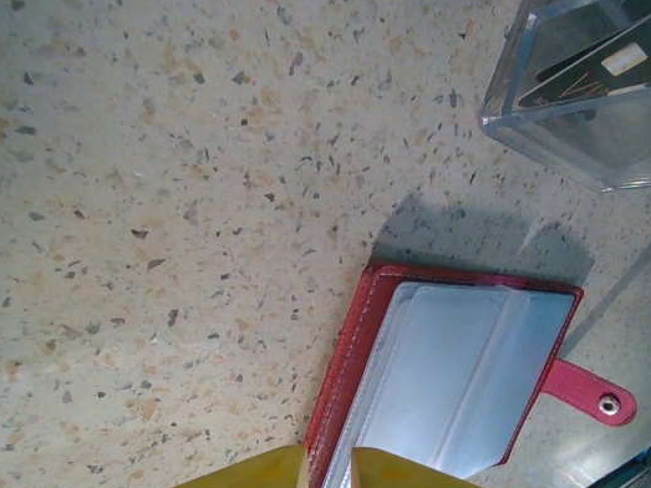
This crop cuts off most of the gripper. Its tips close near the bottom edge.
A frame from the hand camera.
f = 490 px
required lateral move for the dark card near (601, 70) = right
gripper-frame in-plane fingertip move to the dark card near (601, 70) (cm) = right by 7.2 / up by 6.8
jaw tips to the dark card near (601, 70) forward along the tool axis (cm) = 7.5
